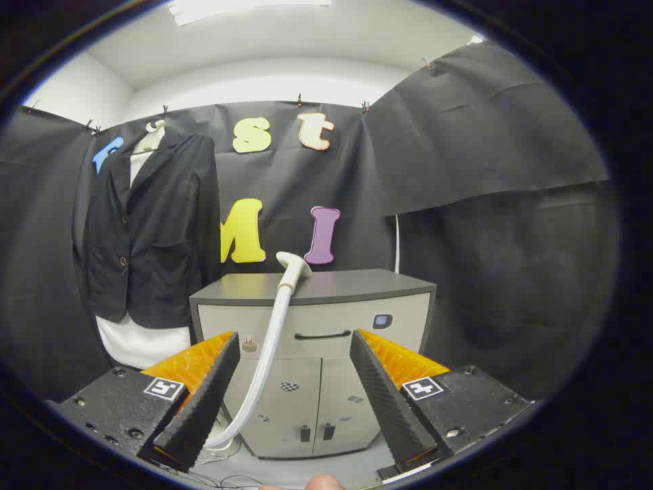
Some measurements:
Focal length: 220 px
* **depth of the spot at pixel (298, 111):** 96 cm
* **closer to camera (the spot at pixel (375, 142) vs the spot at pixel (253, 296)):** the spot at pixel (253, 296)
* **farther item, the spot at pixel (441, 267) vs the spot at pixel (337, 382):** the spot at pixel (441, 267)
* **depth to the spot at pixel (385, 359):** 10 cm
